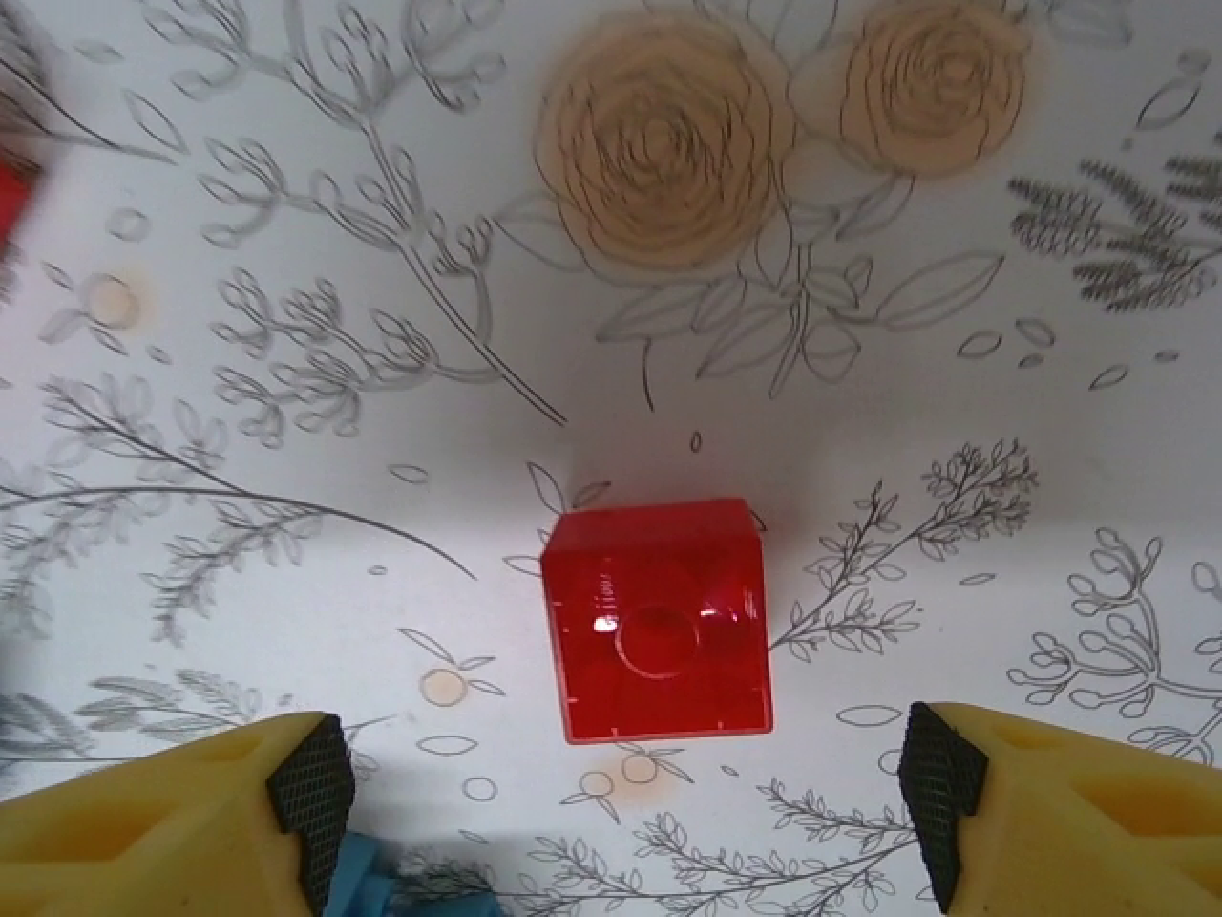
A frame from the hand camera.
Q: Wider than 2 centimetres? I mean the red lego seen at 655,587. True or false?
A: True
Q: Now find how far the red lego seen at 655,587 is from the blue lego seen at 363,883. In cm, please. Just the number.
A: 9.3
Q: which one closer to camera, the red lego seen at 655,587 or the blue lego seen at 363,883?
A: red lego
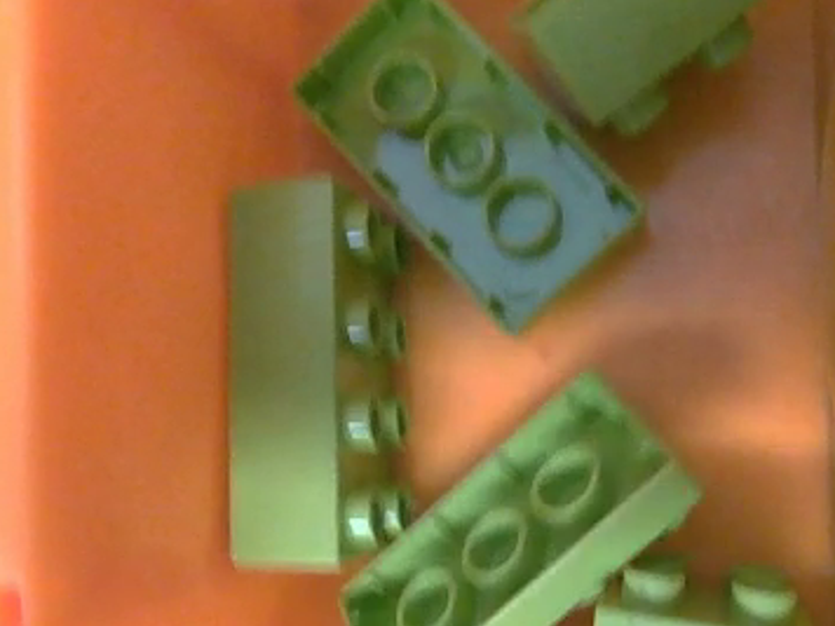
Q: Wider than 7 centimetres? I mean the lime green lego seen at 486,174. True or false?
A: False
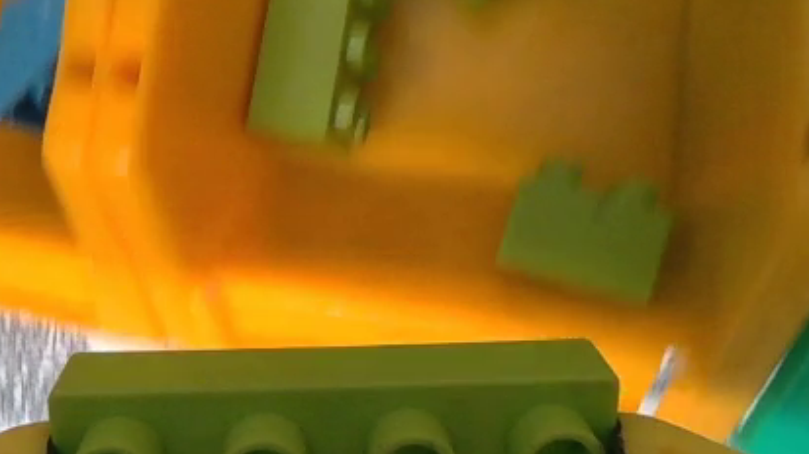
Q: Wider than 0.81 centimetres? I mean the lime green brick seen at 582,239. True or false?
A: True
